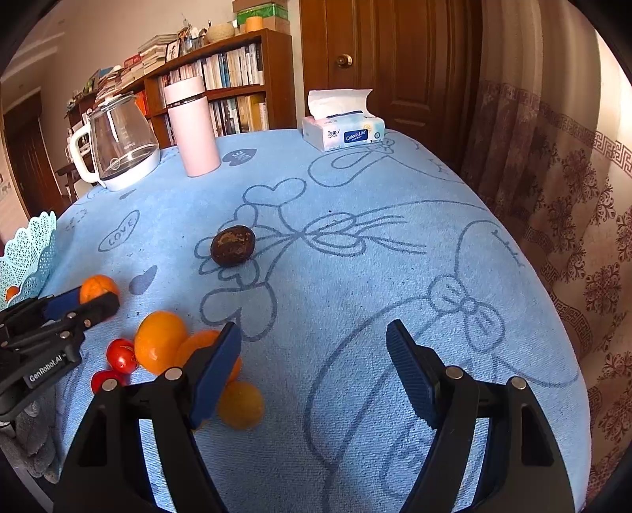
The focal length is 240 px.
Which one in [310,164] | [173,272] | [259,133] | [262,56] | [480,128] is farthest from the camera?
[262,56]

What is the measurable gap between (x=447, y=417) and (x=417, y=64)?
1.182m

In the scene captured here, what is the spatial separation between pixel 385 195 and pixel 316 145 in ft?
0.617

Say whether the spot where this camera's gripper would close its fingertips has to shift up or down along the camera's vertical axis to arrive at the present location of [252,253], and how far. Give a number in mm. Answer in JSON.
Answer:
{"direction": "up", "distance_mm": 42}

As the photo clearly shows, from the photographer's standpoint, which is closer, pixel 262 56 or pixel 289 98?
pixel 262 56

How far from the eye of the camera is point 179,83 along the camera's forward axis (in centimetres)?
23.4

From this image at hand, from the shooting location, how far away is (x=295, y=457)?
9.7cm

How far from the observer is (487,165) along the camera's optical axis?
0.619m

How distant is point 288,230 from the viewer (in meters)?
0.228

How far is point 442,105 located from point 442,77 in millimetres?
140

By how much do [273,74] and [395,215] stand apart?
0.965m

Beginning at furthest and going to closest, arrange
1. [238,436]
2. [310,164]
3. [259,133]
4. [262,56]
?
1. [262,56]
2. [259,133]
3. [310,164]
4. [238,436]

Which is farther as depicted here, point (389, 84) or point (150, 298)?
point (389, 84)

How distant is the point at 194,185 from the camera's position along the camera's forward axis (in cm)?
31.5

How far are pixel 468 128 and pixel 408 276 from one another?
42.27 inches

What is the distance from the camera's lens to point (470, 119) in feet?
2.573

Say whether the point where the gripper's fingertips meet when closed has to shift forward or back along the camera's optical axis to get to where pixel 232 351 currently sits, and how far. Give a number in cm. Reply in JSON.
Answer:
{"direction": "back", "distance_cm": 3.0}

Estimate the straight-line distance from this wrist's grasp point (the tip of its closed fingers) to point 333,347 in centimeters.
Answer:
2.7

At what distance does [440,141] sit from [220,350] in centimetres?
118.0

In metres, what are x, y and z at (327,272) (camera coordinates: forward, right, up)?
(0.189, 0.011, -0.010)

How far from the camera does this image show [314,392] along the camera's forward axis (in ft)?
0.409

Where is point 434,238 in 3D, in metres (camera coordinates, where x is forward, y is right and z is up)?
(0.214, 0.117, 0.021)

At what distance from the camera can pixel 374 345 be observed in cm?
14.3

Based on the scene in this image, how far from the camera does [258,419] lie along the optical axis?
10.4 centimetres

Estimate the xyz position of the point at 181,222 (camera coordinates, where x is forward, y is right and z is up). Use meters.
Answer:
(0.250, -0.153, 0.043)

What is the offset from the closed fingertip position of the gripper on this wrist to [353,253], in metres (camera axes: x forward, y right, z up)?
(0.075, 0.032, 0.042)

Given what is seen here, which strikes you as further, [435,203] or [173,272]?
[435,203]
